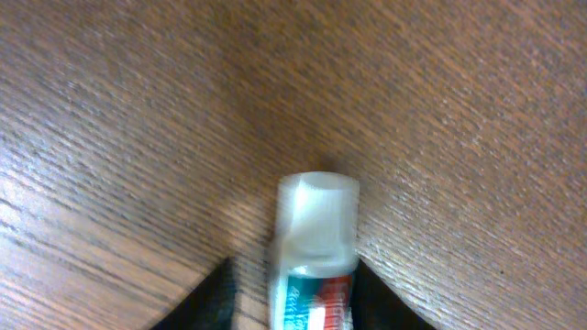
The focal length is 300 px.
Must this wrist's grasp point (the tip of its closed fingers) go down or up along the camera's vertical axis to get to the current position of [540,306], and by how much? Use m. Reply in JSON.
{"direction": "down", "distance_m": 0.019}

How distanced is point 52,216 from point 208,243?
50mm

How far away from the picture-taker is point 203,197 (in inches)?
3.75

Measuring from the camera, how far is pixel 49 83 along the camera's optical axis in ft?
0.284

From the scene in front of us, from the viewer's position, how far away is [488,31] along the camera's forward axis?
0.087m

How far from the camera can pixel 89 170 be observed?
0.302ft

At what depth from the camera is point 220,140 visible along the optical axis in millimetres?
91

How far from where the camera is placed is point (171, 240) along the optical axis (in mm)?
98

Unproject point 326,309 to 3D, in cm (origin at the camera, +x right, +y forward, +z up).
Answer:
(0.9, 8.0, -3.9)

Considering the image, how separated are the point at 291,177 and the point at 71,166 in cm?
6.8

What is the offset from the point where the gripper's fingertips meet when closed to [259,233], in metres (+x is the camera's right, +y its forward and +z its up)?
(-0.011, 0.003, 0.011)

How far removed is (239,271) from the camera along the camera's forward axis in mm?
101

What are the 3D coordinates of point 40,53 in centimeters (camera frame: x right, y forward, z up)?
(-7.3, 8.5, 3.2)

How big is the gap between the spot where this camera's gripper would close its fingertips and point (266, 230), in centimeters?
1.5

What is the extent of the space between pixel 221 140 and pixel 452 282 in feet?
0.311

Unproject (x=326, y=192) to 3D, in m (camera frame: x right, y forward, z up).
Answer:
(0.009, 0.081, -0.007)

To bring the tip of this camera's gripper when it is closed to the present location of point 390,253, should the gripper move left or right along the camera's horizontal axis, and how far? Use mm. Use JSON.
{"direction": "right", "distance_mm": 34}

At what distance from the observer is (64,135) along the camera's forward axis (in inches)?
3.52

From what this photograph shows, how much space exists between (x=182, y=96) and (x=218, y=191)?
0.101ft

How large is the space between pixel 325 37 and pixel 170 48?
4.5cm

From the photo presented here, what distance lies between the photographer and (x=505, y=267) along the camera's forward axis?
10.6 cm

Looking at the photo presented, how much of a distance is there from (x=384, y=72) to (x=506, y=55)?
38 mm
